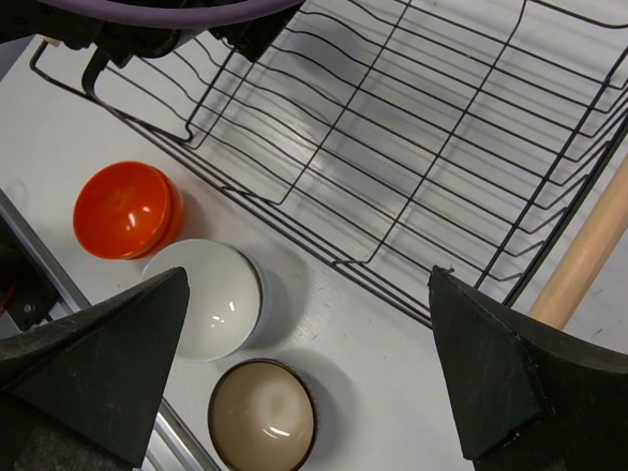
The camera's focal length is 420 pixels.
Prompt: the depth at point column 395, row 108?
[A] 45.8 centimeters
[B] 90.8 centimeters
Response: [A] 45.8 centimeters

Prompt: Relative to the camera, is point column 523, row 136 farther off than point column 277, row 128?
[A] Yes
[B] No
Response: [B] No

Prompt: Let me know the depth of point column 207, row 120.
[A] 26.2 centimeters
[B] 53.0 centimeters
[C] 107.3 centimeters
[D] 12.9 centimeters
Response: [B] 53.0 centimeters

Prompt: How far back from the lens is point column 6, row 354?
[A] 4.2 centimeters
[B] 7.6 centimeters
Response: [B] 7.6 centimeters

Prompt: Give the 3D distance separating point column 395, row 108 and point column 523, row 136.
[A] 37.7 centimeters
[B] 63.2 centimeters
[C] 13.4 centimeters
[D] 22.5 centimeters
Response: [C] 13.4 centimeters

